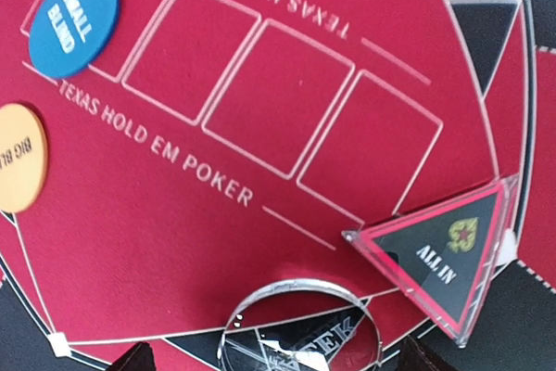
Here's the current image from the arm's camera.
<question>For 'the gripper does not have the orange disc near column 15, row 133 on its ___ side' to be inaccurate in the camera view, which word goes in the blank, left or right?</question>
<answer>Left</answer>
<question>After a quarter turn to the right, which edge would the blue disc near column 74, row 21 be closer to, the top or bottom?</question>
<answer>Top</answer>
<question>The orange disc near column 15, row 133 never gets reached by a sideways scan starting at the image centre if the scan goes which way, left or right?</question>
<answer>Right</answer>
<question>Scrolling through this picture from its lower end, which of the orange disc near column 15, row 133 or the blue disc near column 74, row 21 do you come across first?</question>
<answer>The orange disc</answer>
